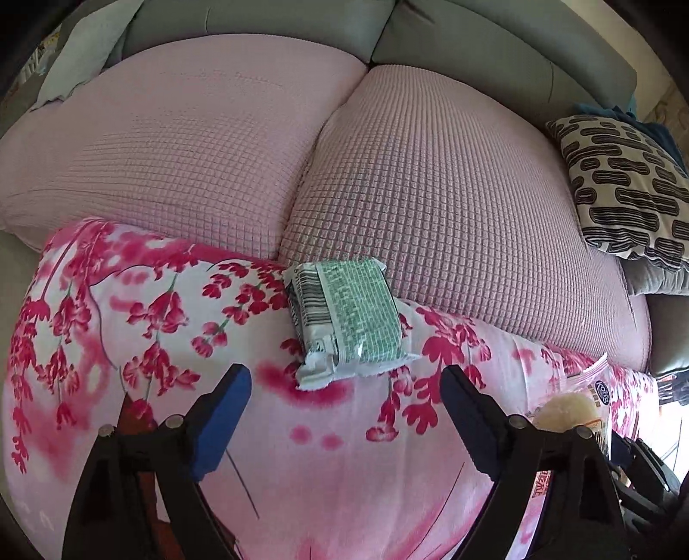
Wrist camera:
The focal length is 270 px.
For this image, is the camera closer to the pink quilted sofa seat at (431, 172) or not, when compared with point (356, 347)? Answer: no
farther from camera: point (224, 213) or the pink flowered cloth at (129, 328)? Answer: point (224, 213)
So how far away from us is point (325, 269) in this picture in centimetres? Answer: 14
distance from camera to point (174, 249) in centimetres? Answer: 15
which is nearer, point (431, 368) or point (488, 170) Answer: point (431, 368)
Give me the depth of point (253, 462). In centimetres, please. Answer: 11
